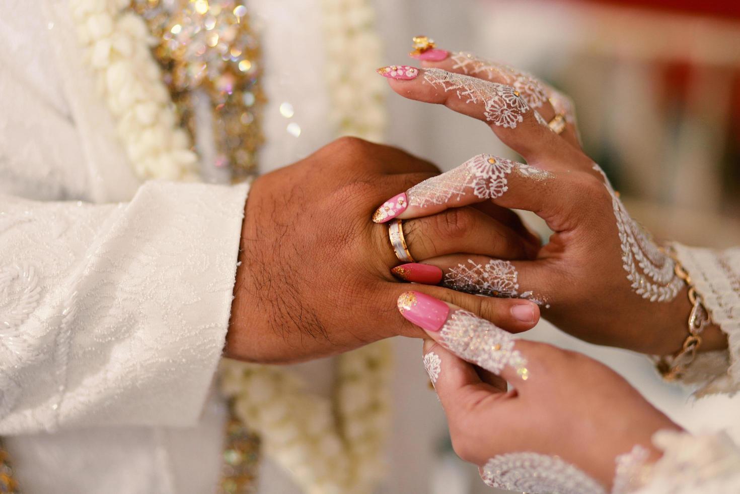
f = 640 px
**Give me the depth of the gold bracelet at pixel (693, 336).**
0.262 m

